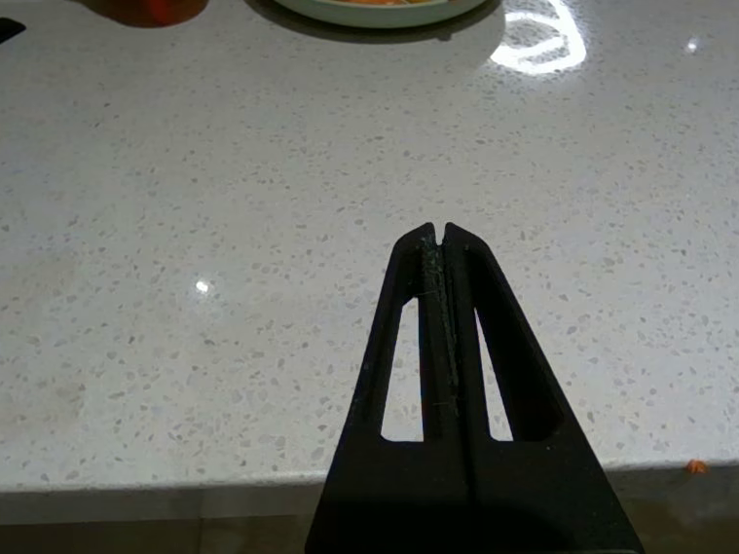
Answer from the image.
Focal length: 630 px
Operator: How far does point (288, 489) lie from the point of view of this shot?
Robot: 21.9 centimeters
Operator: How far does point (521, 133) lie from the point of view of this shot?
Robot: 34.4 centimeters
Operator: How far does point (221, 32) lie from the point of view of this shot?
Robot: 40.3 centimeters
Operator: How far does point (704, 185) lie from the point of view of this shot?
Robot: 31.8 centimeters
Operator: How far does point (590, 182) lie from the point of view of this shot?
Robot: 31.8 centimeters
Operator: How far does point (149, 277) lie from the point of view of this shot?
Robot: 27.6 centimeters
